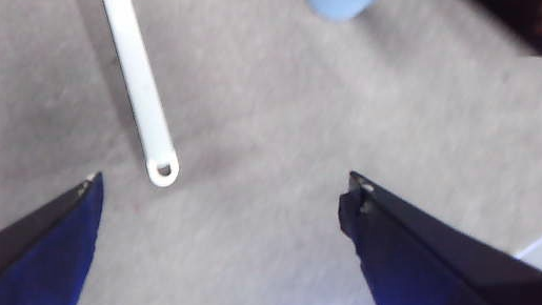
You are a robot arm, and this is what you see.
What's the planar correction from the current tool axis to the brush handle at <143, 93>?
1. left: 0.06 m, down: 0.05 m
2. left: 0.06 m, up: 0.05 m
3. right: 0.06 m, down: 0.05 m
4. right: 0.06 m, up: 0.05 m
1. left: 0.06 m, down: 0.05 m
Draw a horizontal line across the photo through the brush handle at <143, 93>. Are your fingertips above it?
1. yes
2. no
2. no
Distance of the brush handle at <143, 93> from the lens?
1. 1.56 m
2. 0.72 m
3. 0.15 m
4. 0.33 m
4. 0.33 m
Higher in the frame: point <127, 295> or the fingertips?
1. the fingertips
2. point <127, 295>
1. the fingertips
